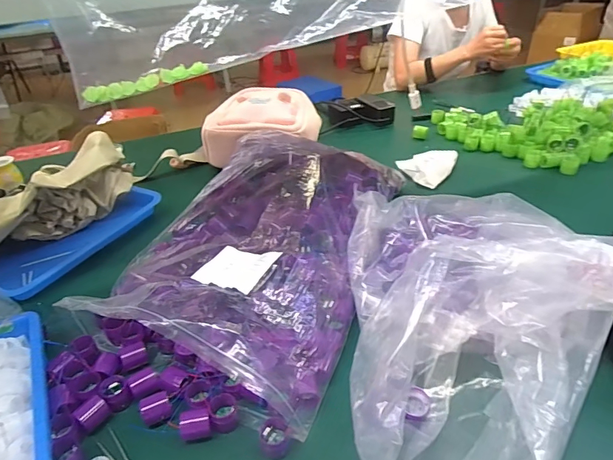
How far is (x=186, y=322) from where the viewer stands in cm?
44.1

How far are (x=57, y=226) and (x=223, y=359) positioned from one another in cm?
49.9

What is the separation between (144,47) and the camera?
400mm

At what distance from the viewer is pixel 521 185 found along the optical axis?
877mm

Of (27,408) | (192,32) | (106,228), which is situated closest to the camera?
(192,32)

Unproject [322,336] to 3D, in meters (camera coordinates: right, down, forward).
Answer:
(0.018, 0.123, 0.501)

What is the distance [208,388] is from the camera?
0.48 m

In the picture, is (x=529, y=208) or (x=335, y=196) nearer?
(x=529, y=208)

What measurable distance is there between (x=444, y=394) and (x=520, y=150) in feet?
2.21

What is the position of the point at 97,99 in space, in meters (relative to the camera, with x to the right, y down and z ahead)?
(-0.185, -0.115, 0.374)

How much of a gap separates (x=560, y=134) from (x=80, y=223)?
0.97 m

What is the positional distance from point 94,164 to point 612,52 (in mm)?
1449

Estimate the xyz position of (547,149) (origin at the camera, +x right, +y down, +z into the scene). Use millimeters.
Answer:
(500, -167, 915)

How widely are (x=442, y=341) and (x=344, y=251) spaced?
0.18 metres

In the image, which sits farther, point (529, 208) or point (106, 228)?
point (106, 228)

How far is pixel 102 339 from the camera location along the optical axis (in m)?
0.56

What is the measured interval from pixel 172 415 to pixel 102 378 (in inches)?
3.77

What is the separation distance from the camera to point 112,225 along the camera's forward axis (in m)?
0.76

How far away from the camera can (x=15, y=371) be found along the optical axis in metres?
0.46

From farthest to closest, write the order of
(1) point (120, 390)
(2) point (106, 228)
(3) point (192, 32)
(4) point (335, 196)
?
1. (2) point (106, 228)
2. (4) point (335, 196)
3. (1) point (120, 390)
4. (3) point (192, 32)

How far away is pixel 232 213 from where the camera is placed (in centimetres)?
71.5

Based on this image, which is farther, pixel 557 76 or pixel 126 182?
pixel 557 76

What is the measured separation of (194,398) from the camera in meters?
0.47
